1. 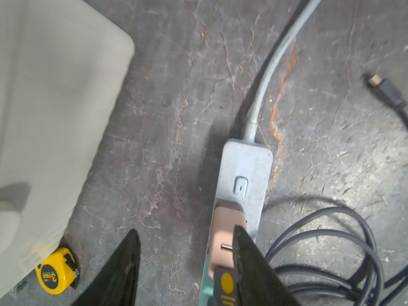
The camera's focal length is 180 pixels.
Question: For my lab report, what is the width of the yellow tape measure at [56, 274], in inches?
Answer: 2.5

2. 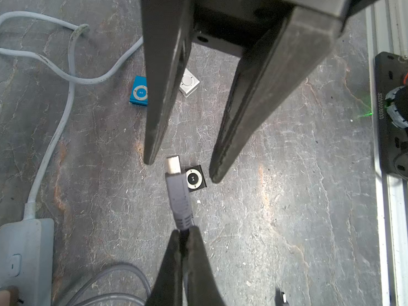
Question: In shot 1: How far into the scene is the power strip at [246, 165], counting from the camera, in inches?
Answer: 6.7

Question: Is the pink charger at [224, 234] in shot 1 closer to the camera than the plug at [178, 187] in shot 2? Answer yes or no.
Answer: no

